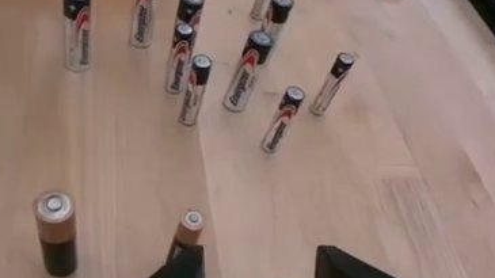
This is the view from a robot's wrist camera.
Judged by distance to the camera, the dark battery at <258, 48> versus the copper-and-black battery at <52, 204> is farther.
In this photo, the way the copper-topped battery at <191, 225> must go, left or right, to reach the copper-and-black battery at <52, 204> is left.
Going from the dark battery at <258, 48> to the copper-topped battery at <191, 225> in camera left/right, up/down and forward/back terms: 3.1 cm to the left, 8.8 cm down and 6.5 cm back.
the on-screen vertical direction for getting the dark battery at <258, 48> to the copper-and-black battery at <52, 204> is down
